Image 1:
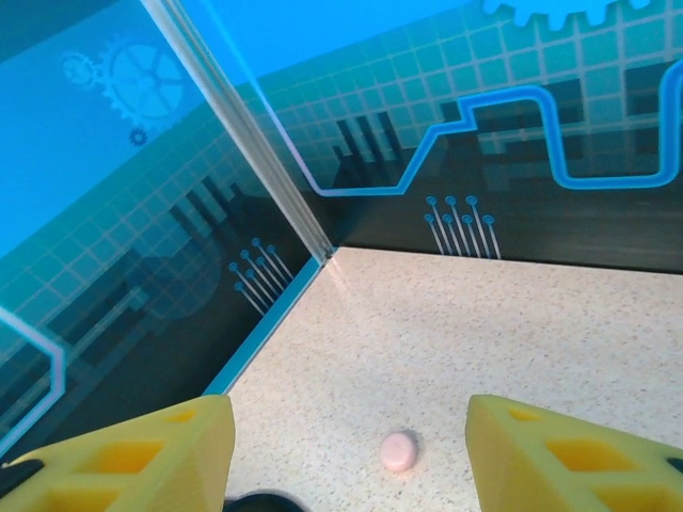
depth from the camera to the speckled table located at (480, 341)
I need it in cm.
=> 61.4
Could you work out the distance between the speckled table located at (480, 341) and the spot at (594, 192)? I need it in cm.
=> 25.5
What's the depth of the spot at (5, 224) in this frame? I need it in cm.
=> 58.5
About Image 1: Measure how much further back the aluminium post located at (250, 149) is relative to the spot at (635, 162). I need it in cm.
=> 35.7
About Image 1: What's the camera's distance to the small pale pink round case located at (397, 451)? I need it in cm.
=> 52.8
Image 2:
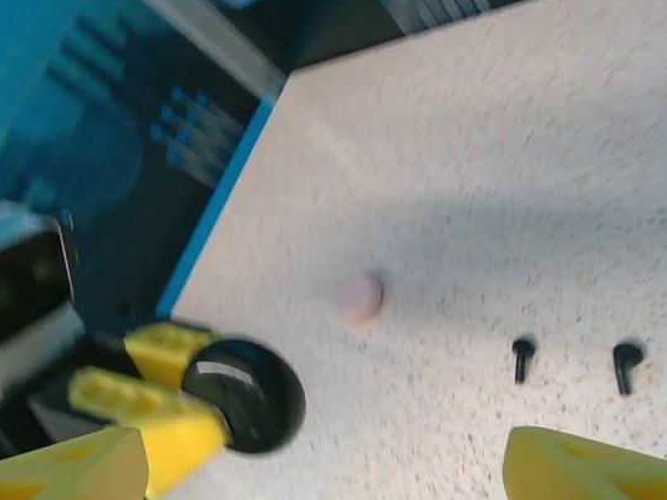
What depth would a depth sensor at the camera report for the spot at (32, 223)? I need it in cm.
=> 19.0
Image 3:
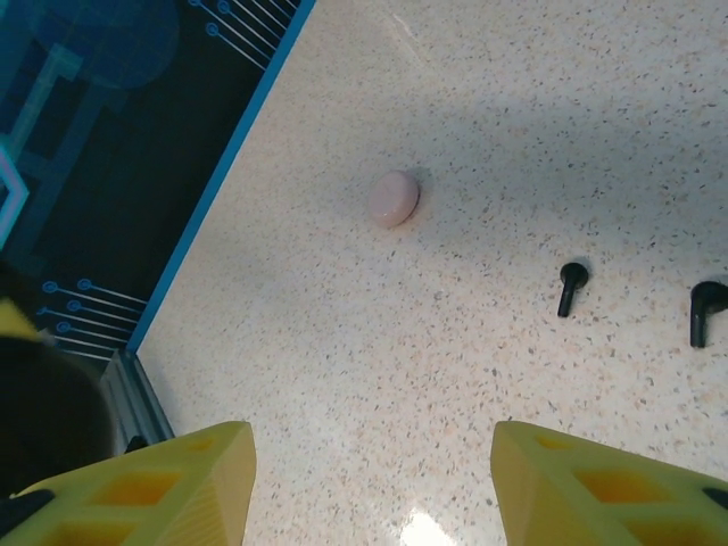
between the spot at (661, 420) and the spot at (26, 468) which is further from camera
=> spot at (661, 420)
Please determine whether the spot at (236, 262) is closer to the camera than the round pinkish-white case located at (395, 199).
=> No
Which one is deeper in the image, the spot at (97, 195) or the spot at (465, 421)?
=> spot at (97, 195)
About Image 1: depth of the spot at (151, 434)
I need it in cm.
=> 7.2
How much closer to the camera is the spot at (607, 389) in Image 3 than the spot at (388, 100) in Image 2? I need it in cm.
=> 38.8
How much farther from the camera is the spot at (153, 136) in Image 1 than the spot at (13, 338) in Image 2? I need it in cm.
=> 53.2
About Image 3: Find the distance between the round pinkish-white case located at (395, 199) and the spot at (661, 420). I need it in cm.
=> 23.3
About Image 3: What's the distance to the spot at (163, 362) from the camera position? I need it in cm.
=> 59.8
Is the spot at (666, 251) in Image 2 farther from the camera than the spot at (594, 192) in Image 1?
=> No
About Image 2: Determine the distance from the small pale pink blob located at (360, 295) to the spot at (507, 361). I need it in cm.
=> 15.1
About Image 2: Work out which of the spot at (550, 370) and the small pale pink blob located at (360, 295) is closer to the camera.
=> spot at (550, 370)
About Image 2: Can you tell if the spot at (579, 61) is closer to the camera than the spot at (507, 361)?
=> No
